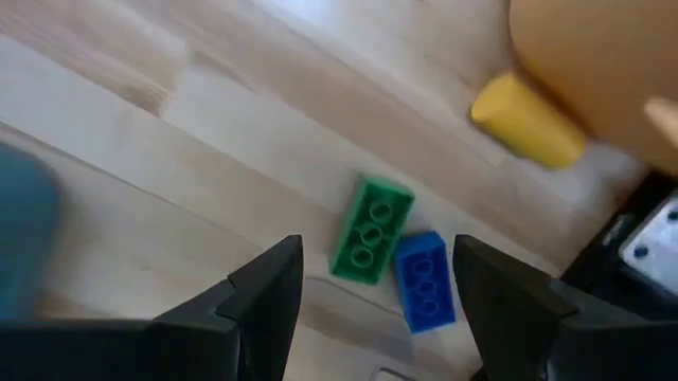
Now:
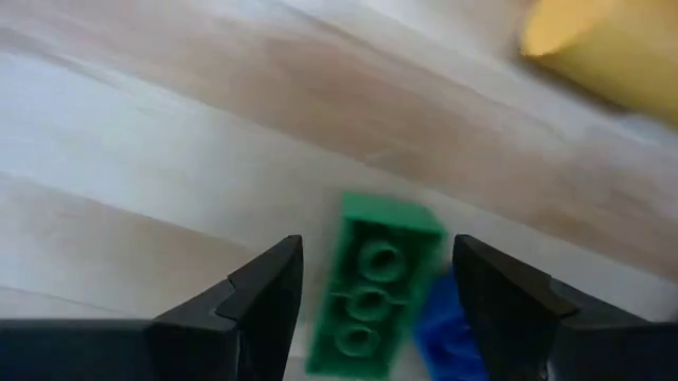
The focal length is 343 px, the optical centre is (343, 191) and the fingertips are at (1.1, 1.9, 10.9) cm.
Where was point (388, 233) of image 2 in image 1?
[387, 196]
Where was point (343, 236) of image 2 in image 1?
[363, 194]
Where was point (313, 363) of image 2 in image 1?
[335, 269]
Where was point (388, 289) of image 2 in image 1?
[382, 229]
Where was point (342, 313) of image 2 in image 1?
[355, 240]
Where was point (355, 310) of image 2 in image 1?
[363, 238]
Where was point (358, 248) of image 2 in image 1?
[369, 201]
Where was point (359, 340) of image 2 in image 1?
[363, 257]
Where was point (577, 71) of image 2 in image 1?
[498, 133]
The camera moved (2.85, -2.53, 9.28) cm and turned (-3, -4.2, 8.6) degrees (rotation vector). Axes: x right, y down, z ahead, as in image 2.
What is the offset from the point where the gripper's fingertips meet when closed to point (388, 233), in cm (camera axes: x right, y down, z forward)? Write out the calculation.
Match in image 1: (387, 196)
Lens distortion: small
With the camera's turn undone = (387, 196) rotated by (3, 4.2, -8.6) degrees = (412, 169)
Shift in y = 169 - 233 = -64 px
Pixels from centre = 169 - 191 = -22 px
Depth = (focal length * move down - pixels from centre * move ahead) / shift = (343 * (-2.53) - (-22) * 9.28) / (-64) = (-867.79 - (-204.16)) / (-64) = -663.63 / (-64) = 10.4 cm
Right of the camera = (x - centre x) * depth / focal length = (388 - 343) * 10.4 / 343 = 1.4 cm
Down from the camera = (y - centre y) * depth / focal length = (233 - 191) * 10.4 / 343 = 1.3 cm
From the fingertips = (right, down, depth) - fingertips = (1.4, 1.3, 10.4) - (1.1, 1.9, 10.9) = (0.3, -0.6, -0.5) cm
If I closed now, would that point be between the fingertips? yes
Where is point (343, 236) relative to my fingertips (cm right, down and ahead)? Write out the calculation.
Match in image 1: (363, 194)
Lens distortion: small
With the camera's turn undone = (363, 194) rotated by (3, 4.2, -8.6) degrees = (387, 171)
Shift in y = 171 - 236 = -65 px
Pixels from centre = 171 - 191 = -20 px
Depth = (focal length * move down - pixels from centre * move ahead) / shift = (343 * (-2.53) - (-20) * 9.28) / (-65) = (-867.79 - (-185.6)) / (-65) = -682.19 / (-65) = 10.5 cm
Right of the camera = (x - centre x) * depth / focal length = (343 - 343) * 10.5 / 343 = 0.0 cm
Down from the camera = (y - centre y) * depth / focal length = (236 - 191) * 10.5 / 343 = 1.4 cm
From the fingertips = (right, down, depth) - fingertips = (0.0, 1.4, 10.5) - (1.1, 1.9, 10.9) = (-1.1, -0.5, -0.4) cm
If I closed now, would that point be between the fingertips? yes
